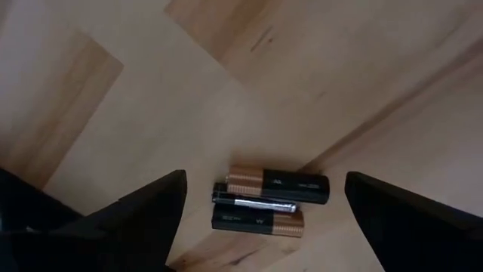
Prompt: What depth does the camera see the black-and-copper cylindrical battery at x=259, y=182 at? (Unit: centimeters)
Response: 11.7 cm

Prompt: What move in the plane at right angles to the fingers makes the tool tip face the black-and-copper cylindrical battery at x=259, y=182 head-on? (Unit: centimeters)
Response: Left: 0.3 cm / down: 0.4 cm

